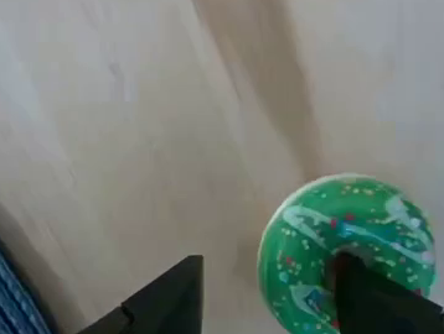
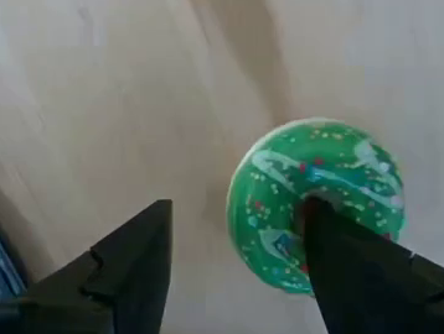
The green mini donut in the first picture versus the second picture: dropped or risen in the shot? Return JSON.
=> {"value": "dropped"}
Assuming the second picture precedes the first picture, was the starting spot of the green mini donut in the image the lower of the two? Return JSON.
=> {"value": "no"}
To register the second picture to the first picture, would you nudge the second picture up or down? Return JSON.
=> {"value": "down"}
